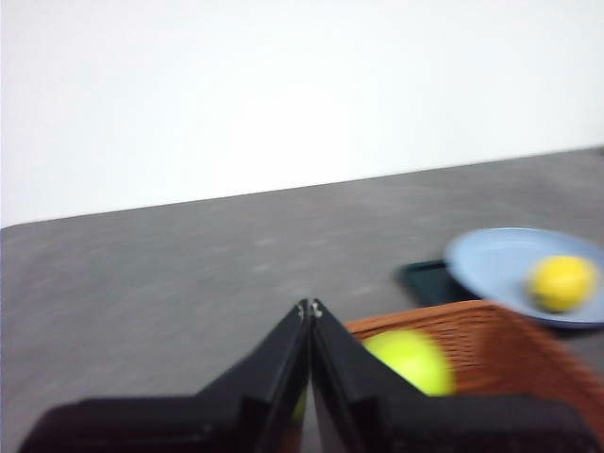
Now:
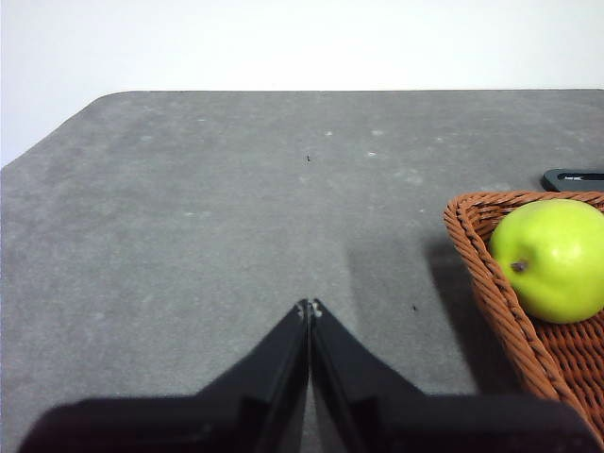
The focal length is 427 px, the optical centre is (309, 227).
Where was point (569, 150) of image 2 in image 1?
[417, 239]
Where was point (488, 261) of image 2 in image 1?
hidden
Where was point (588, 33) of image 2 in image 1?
[422, 127]
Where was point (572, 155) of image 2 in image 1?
[419, 243]
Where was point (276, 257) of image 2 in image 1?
hidden
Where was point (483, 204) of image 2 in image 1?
hidden
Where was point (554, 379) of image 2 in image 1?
out of view
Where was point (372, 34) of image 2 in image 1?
[246, 149]
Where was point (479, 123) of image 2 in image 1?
[347, 219]
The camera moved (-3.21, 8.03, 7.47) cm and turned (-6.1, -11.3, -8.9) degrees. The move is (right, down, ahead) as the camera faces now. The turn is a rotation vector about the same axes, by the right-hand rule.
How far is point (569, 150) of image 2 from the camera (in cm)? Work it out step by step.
In image 1: (417, 239)
Lens distortion: small
Without the rotation = (417, 239) rotated by (6.1, 11.3, 8.9) degrees = (513, 217)
Parallax in y = 217 - 150 = 67 px
Pixels from centre = 217 - 227 = -10 px
Depth = (focal length * move down - pixels from centre * move ahead) / parallax = (427 * 8.03 - (-10) * 7.47) / 67 = (3428.81 - (-74.7)) / 67 = 3503.51 / 67 = 52.3 cm
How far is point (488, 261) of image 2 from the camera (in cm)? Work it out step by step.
In image 1: hidden, so can't triangulate
Estimated depth ≈ 23.5 cm
